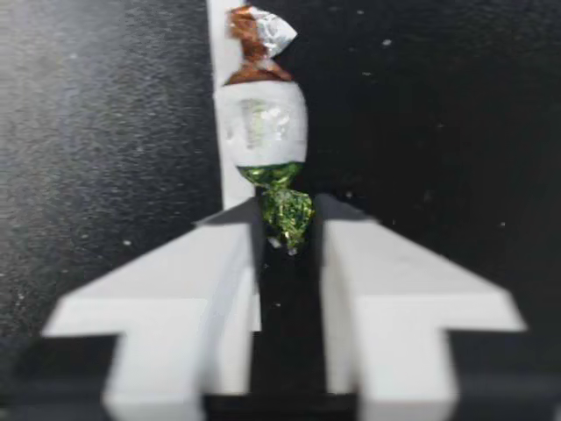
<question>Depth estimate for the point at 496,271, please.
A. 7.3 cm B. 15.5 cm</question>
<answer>B</answer>
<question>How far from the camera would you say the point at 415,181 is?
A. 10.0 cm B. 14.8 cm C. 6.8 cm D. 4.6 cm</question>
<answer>B</answer>
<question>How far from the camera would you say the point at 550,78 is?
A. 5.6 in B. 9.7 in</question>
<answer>A</answer>
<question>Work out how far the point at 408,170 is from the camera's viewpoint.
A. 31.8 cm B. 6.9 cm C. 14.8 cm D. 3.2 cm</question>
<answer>C</answer>
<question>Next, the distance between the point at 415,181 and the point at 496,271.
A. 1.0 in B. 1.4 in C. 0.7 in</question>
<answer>B</answer>
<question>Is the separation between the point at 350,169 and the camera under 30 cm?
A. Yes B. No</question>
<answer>A</answer>
